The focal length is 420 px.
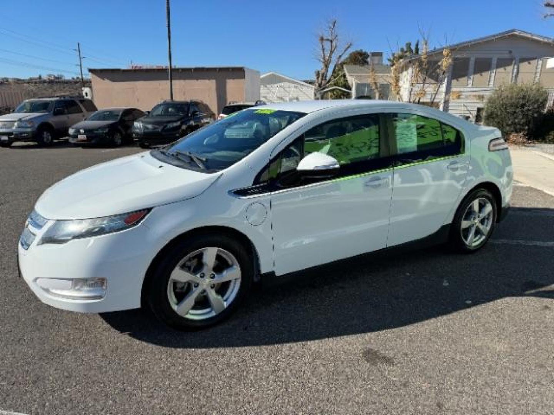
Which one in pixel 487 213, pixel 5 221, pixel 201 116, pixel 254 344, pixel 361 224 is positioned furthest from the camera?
pixel 201 116

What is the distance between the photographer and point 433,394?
2406 millimetres

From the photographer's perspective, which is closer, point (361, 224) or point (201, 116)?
point (361, 224)

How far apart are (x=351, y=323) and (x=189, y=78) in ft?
92.5

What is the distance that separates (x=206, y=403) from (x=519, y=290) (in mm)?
2826

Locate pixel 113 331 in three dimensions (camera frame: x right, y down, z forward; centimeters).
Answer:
(-116, 88, 303)

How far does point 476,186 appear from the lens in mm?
4199

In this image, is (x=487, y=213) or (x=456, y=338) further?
(x=487, y=213)

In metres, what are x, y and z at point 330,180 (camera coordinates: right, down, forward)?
(0.40, -0.21, 3.22)

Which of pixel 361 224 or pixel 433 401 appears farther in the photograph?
pixel 361 224

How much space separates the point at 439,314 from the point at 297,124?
182cm

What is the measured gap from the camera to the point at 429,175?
148 inches

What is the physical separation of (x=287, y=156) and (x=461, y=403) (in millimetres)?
1918

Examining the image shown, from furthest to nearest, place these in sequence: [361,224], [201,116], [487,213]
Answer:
[201,116] → [487,213] → [361,224]

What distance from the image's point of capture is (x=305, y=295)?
11.6 ft

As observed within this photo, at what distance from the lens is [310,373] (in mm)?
2586

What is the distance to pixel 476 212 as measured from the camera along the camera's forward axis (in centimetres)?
427

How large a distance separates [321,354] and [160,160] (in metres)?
2.04

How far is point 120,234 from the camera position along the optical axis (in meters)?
2.61

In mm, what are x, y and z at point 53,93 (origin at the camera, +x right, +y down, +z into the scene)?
(-26303, -13457, 49938)

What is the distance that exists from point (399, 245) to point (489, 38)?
71.8 feet

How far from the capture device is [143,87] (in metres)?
29.5

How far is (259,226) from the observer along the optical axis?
299 centimetres
